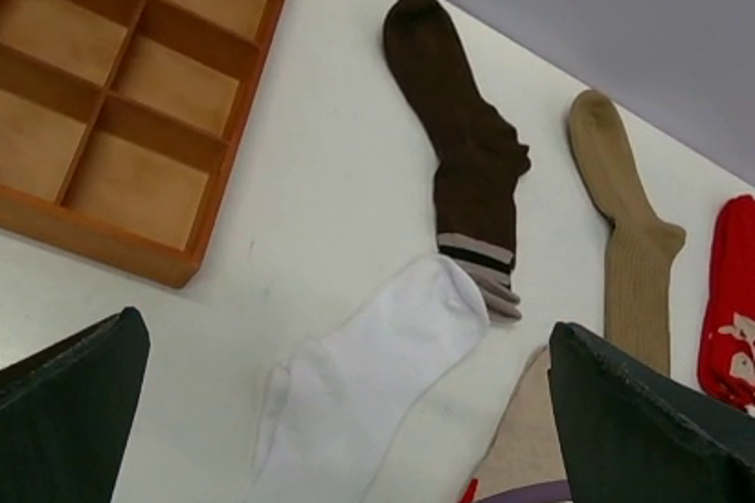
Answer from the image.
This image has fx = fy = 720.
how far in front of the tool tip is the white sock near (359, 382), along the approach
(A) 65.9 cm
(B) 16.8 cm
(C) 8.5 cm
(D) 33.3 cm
B
